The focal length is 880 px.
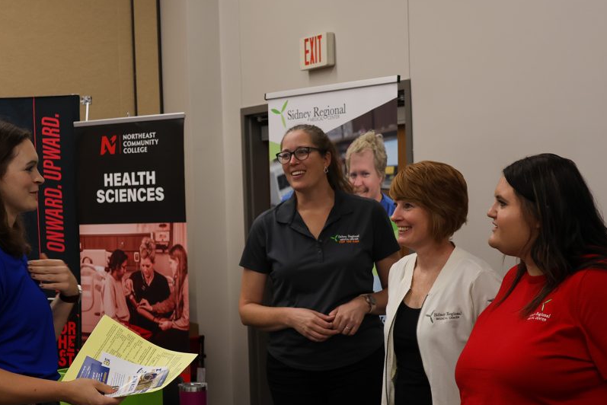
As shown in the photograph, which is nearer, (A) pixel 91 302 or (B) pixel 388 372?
(B) pixel 388 372

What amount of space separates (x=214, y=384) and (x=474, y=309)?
3.84 metres

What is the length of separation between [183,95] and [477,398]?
4.47 metres

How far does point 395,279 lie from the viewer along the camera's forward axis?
271 cm

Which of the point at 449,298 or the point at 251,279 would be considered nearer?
the point at 449,298

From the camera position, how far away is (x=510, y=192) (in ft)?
6.34

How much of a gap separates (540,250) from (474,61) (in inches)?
92.2

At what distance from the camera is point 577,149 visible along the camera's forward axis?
139 inches

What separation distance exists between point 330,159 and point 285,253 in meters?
0.38

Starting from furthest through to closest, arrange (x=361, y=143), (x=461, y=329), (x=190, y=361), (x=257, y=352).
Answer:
1. (x=257, y=352)
2. (x=361, y=143)
3. (x=461, y=329)
4. (x=190, y=361)

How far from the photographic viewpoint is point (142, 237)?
5.00 metres

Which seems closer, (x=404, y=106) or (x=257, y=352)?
(x=404, y=106)

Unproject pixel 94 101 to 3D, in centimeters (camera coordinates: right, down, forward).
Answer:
(-150, -72, 626)

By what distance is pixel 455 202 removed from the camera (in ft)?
8.73

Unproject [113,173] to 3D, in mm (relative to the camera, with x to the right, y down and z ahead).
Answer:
(-1089, -165, 5027)

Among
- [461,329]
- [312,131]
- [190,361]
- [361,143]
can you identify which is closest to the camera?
[190,361]

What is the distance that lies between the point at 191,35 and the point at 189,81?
0.32m

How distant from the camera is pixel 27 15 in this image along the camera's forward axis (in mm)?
6072

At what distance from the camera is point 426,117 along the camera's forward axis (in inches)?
172

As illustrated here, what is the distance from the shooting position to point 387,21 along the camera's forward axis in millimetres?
4611

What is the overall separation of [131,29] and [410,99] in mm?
2738

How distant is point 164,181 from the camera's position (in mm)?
4968

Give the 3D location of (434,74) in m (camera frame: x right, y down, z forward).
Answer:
(0.63, -0.61, 4.30)
